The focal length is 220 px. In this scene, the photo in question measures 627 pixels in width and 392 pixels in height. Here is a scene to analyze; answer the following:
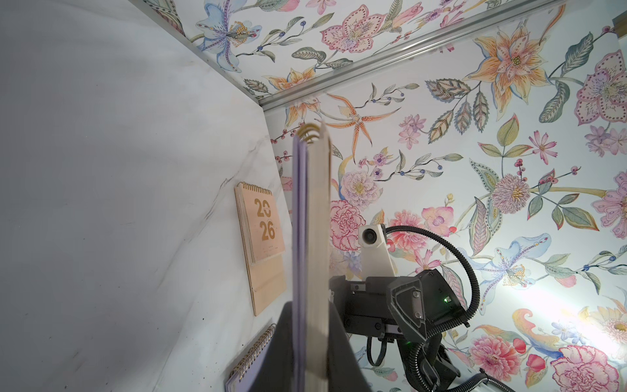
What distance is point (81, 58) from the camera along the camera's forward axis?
0.201 m

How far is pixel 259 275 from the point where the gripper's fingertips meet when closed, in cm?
33.6

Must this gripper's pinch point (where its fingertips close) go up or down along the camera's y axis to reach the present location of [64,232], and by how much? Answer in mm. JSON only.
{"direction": "up", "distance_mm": 22}

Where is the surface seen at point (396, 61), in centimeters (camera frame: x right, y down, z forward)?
(25.3, -36.0, 64.9)

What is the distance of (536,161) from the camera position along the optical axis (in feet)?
1.964

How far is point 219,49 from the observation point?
0.455m

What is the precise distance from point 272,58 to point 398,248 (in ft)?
1.999

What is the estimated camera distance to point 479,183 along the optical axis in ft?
2.061

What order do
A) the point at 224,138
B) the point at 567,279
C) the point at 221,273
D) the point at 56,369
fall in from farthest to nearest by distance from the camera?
1. the point at 567,279
2. the point at 224,138
3. the point at 221,273
4. the point at 56,369

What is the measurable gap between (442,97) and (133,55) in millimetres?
714

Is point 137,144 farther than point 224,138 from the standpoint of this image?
No

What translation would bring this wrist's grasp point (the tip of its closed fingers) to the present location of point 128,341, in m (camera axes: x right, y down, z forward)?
(-0.150, 0.065, 0.085)

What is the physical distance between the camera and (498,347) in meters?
0.632

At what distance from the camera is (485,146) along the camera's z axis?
2.040 ft

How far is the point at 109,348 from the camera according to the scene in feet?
0.550

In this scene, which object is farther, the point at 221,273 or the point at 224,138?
the point at 224,138

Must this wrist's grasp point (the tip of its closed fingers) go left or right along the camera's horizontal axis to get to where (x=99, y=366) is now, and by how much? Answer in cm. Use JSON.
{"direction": "left", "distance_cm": 15.4}

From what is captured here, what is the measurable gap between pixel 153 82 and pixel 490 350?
0.981 metres

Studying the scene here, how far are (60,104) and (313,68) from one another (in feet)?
1.830

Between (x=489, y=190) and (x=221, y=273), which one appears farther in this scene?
(x=489, y=190)

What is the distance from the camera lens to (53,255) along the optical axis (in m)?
0.150

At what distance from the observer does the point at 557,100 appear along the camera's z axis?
1.915 ft

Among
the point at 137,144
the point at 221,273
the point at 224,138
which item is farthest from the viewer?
the point at 224,138

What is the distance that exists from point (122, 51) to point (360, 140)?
22.65 inches

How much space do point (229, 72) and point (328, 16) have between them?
257 mm

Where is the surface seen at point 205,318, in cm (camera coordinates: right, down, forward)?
(-12.6, 14.3, 26.4)

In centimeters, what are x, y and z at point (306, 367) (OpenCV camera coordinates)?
(-0.1, 5.3, 7.0)
